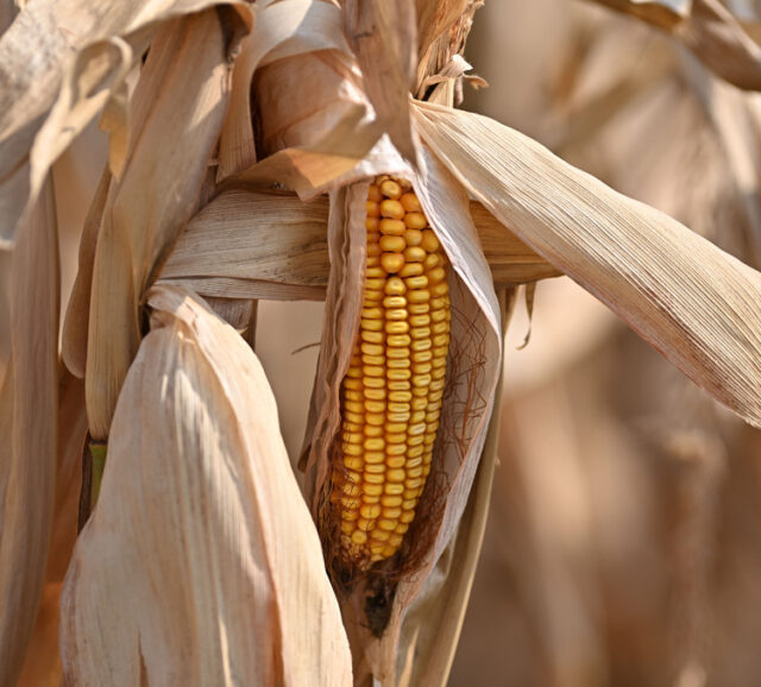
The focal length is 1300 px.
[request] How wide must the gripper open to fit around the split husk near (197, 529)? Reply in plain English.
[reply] The breadth of the split husk near (197, 529) is about 0.097 meters.
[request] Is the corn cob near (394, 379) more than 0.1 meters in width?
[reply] no
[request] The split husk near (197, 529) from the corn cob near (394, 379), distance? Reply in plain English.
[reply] The 3D distance between the split husk near (197, 529) and the corn cob near (394, 379) comes to 0.111 meters.
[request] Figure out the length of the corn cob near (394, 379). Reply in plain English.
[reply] Based on the photo, the length of the corn cob near (394, 379) is estimated at 0.177 meters.
